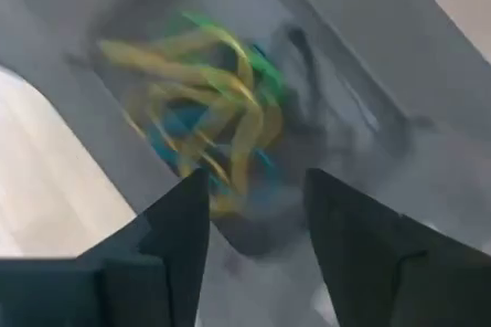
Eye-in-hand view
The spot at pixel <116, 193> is 0.000 m above the work surface.
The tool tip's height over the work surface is 0.096 m.
